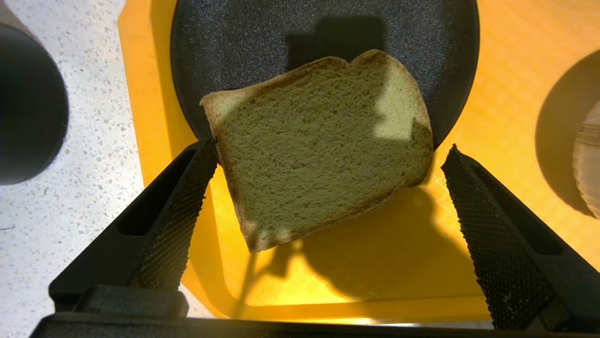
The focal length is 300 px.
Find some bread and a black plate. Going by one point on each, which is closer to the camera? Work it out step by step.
Bread: pixel (321, 130), depth ≈ 19.0 cm
Black plate: pixel (242, 40), depth ≈ 21.4 cm
Comparison: 19.0 < 21.4
Answer: bread
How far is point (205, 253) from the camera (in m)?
0.233
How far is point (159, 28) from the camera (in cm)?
20.4
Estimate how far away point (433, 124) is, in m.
0.199
